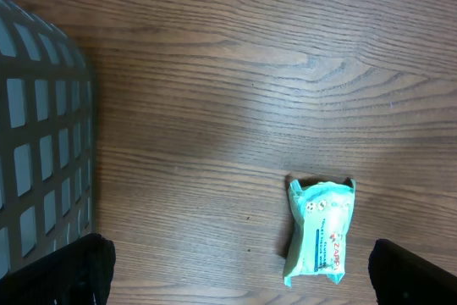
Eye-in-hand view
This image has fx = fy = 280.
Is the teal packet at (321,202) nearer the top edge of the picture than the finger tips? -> yes
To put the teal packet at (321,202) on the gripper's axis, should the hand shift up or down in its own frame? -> down
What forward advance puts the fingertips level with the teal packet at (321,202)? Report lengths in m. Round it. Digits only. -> 0.16
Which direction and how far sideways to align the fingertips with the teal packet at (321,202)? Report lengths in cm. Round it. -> right: 9
